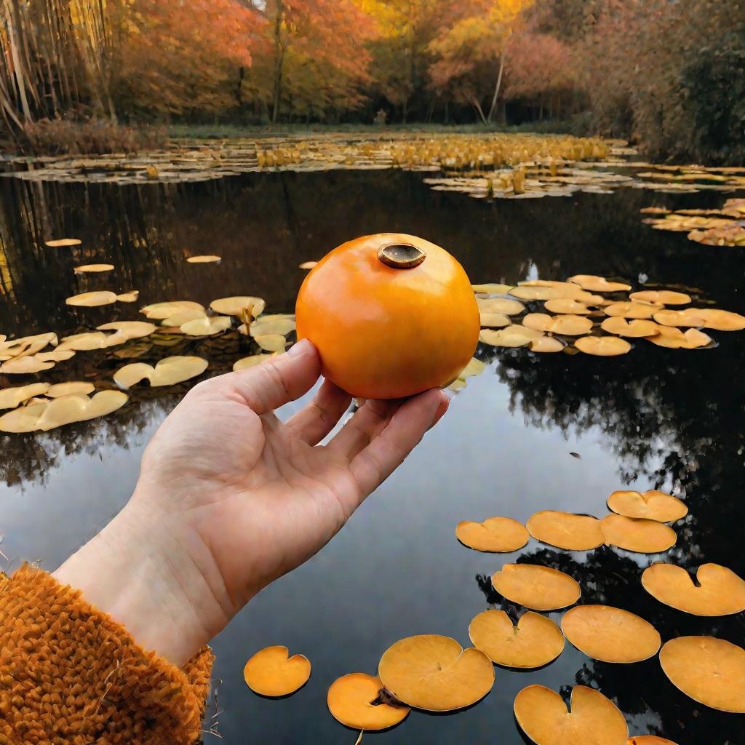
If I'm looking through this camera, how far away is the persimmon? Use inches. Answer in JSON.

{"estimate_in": 13.5}

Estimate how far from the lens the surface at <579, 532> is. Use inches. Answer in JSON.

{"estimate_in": 16.5}

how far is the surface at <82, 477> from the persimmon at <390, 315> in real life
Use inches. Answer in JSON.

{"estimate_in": 9.9}

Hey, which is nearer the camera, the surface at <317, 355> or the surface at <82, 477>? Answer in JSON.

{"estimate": "surface at <317, 355>"}

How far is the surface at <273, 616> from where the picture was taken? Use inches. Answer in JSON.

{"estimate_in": 15.3}

